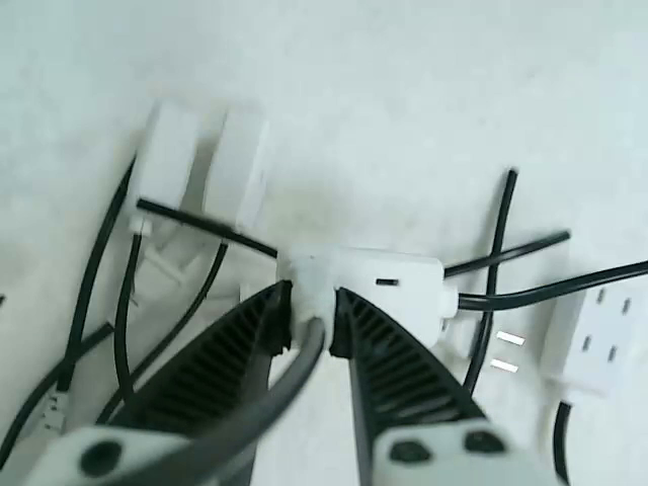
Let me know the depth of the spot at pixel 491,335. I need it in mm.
Looks like 220 mm.
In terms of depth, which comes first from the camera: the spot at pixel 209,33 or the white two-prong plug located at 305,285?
I'd say the white two-prong plug located at 305,285.
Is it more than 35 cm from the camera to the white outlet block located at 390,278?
No
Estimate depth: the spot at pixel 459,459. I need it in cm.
It's roughly 7.3 cm from the lens.
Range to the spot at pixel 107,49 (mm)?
257 mm.
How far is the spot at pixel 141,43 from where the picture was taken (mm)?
The camera is 259 mm from the spot at pixel 141,43.
